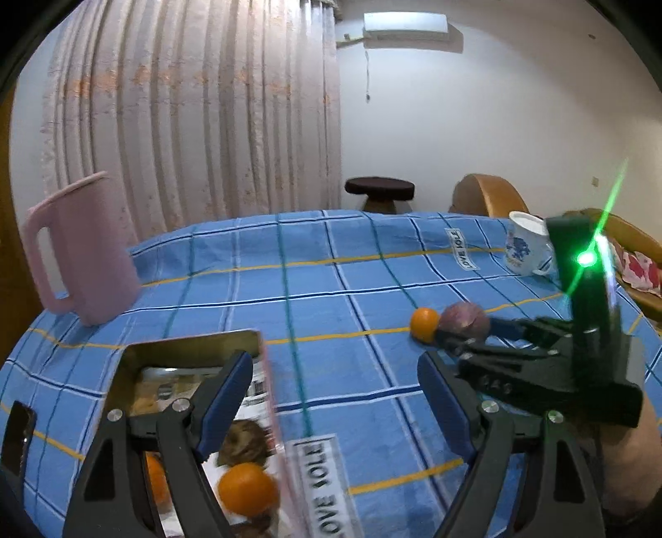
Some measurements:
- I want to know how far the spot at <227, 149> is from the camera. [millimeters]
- ~1165mm
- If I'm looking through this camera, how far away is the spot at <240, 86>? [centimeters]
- ~97.9cm
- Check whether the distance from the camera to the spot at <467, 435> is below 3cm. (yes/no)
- No
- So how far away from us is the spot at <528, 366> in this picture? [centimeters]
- ~10.1cm
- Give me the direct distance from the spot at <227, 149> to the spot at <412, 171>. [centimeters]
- ~183.5cm
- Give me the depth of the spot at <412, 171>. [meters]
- ~2.309m
